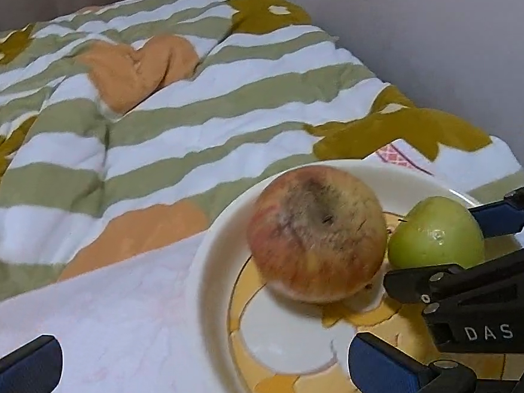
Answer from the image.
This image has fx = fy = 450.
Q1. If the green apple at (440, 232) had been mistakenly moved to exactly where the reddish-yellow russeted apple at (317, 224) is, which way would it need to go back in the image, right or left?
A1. Right

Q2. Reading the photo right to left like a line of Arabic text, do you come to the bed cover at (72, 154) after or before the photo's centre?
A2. After

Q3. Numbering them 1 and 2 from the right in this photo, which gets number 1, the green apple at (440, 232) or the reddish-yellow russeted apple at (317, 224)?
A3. The green apple

